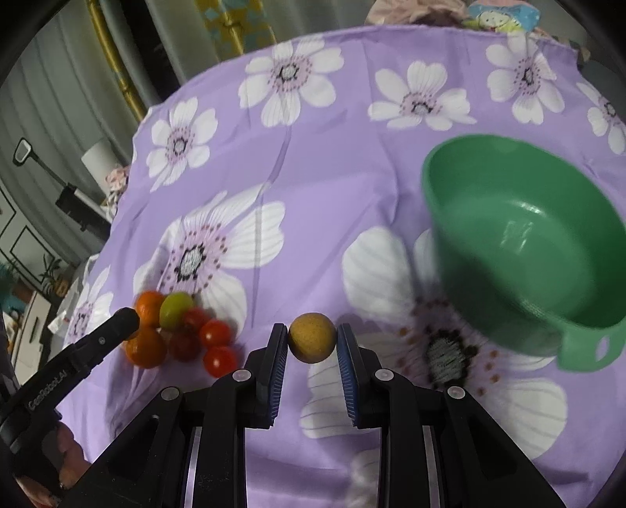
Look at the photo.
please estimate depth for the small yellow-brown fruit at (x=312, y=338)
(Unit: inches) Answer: 4.4 in
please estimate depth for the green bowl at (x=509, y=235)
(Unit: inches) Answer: 6.9 in
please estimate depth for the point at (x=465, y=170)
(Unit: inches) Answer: 7.1 in
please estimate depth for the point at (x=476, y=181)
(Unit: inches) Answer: 7.4 in
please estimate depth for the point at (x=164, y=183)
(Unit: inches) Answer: 19.2 in
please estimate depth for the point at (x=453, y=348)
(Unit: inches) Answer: 5.5 in
